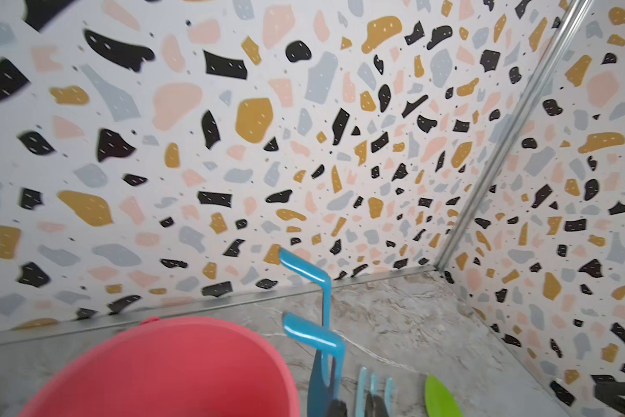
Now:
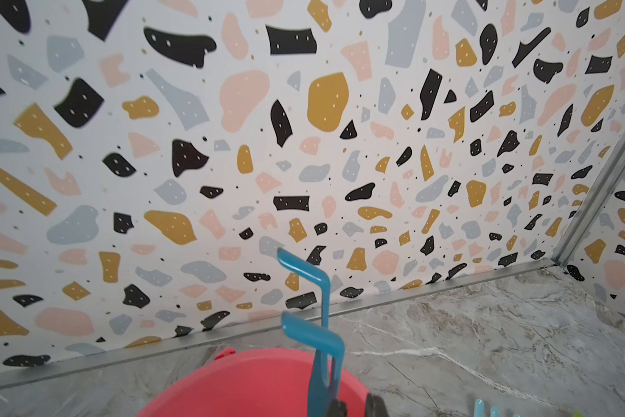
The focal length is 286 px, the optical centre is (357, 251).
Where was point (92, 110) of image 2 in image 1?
[13, 89]
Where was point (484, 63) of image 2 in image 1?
[381, 111]
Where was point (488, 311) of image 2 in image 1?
[380, 303]
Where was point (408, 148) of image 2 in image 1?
[321, 165]
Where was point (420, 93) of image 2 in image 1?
[332, 125]
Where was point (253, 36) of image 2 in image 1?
[191, 56]
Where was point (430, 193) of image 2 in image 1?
[338, 203]
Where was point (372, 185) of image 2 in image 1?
[290, 191]
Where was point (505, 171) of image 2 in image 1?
[397, 193]
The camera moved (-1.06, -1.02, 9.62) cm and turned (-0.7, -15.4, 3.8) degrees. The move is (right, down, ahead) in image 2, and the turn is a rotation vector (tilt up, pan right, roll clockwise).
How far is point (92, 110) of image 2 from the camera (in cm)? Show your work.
Same point in image 1: (13, 89)
Lens distortion: small, but non-square pixels can throw off triangulation
Estimated depth ≈ 28.4 cm
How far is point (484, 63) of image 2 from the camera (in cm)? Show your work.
Same point in image 1: (381, 111)
Lens distortion: small, but non-square pixels can throw off triangulation
Estimated depth ≈ 39.6 cm
